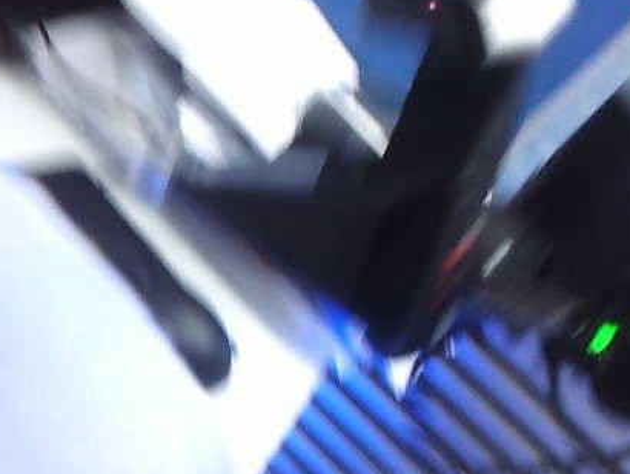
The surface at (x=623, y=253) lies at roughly 26.7 cm from the camera.
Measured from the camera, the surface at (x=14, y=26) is 58.6 cm away.
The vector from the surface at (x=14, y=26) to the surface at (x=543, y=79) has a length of 48.4 cm.
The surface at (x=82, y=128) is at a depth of 57.5 cm.
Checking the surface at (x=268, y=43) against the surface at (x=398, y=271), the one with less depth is the surface at (x=398, y=271).
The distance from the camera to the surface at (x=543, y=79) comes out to 68.0 cm.
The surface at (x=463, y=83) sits 23.5 cm from the camera.
